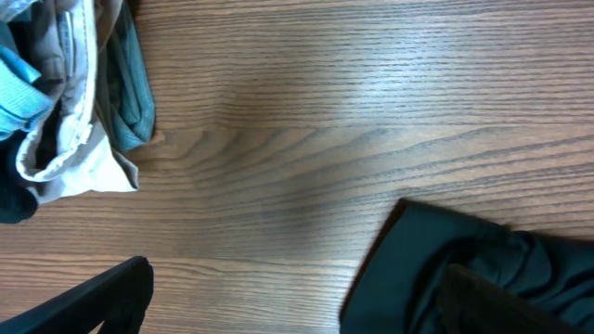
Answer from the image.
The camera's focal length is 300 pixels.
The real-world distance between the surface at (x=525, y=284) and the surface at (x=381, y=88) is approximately 19.3 cm.
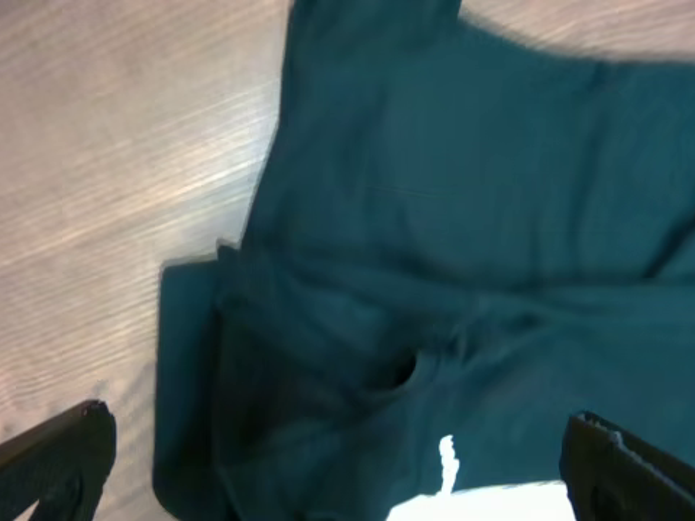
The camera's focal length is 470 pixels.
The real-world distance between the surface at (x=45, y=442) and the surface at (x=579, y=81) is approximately 36.0 cm.
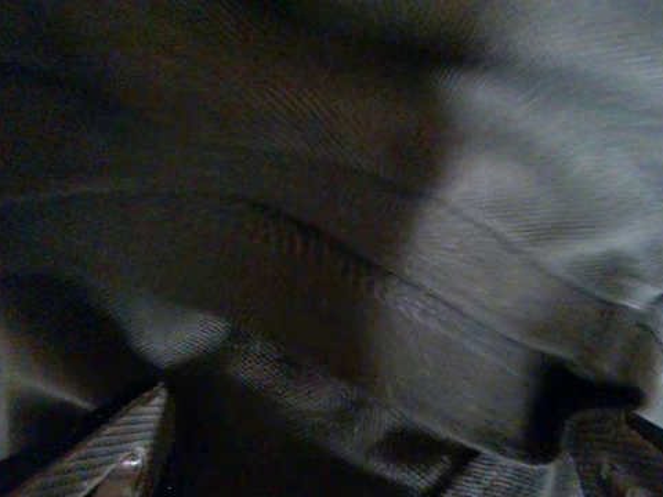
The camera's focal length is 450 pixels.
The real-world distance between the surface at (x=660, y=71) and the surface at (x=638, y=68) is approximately 0.4 cm.
